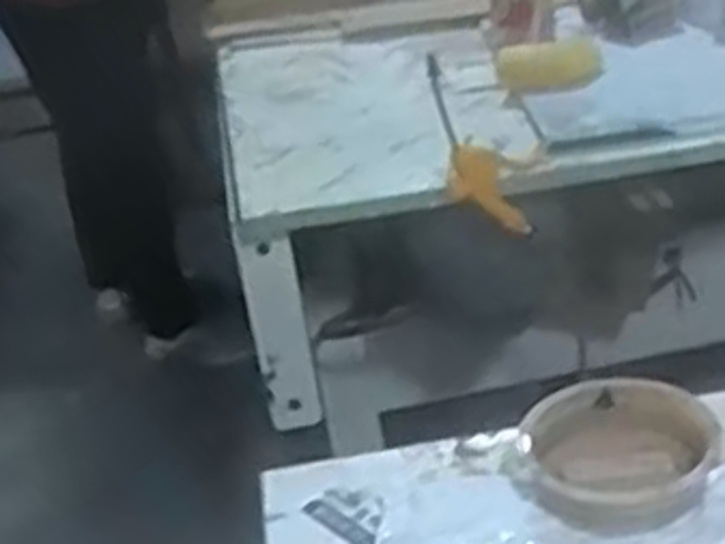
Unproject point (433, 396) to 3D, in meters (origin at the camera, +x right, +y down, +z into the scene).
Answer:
(0.097, 0.170, 1.769)

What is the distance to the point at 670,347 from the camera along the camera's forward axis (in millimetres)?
1820

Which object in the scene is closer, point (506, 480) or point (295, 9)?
point (506, 480)

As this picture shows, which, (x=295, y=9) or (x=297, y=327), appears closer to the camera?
(x=297, y=327)

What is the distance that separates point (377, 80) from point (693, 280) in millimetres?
597

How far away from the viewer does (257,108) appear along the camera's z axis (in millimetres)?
1455

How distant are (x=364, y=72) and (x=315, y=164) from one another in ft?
0.761

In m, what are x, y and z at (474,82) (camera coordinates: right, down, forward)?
(0.124, -0.209, 1.441)

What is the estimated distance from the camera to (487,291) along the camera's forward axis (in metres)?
1.628

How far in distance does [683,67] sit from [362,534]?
76.7 cm

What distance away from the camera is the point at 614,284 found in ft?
5.528

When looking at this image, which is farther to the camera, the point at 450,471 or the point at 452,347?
the point at 452,347

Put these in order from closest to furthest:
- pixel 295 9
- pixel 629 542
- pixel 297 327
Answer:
pixel 629 542 → pixel 297 327 → pixel 295 9

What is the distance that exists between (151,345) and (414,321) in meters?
1.154

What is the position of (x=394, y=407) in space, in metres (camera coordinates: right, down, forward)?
(0.045, 0.186, 1.788)

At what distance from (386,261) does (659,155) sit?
43.2 cm

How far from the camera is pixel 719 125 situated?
1.226 m

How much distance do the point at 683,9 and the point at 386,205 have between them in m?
0.528

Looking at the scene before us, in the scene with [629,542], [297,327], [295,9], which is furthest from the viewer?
[295,9]

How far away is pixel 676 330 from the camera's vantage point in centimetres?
182.5

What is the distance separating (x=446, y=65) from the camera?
4.801 feet

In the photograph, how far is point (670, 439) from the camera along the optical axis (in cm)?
82.8

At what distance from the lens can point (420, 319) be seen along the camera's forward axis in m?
1.665
